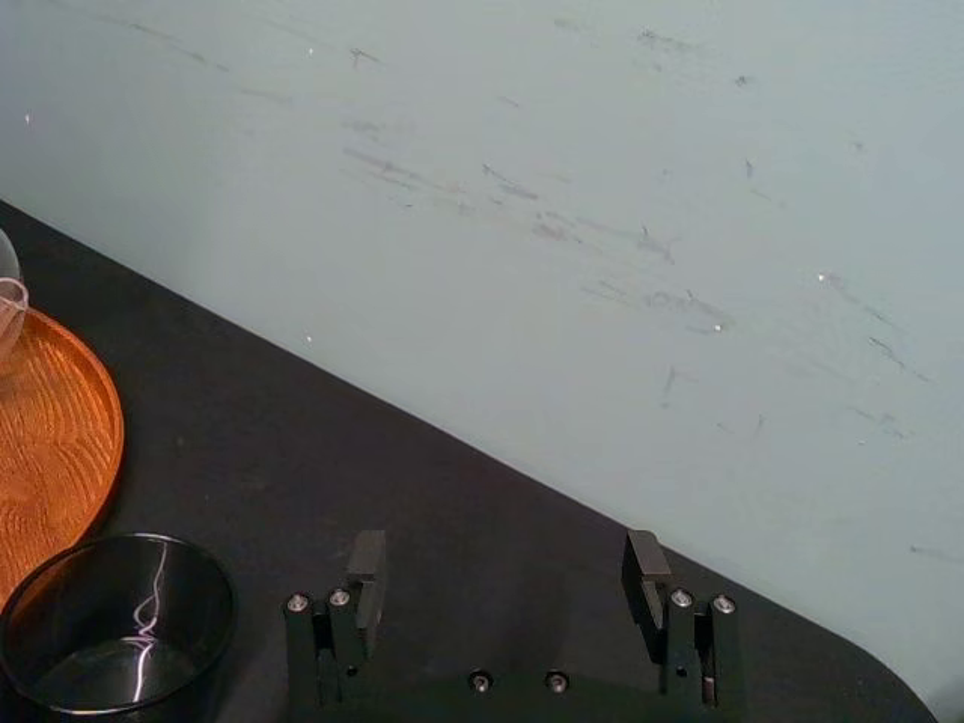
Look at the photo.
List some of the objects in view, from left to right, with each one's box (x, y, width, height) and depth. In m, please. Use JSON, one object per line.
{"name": "orange wooden plate", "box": [0, 309, 125, 295], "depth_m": 0.307}
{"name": "black glass bowl", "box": [0, 533, 236, 190], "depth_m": 0.229}

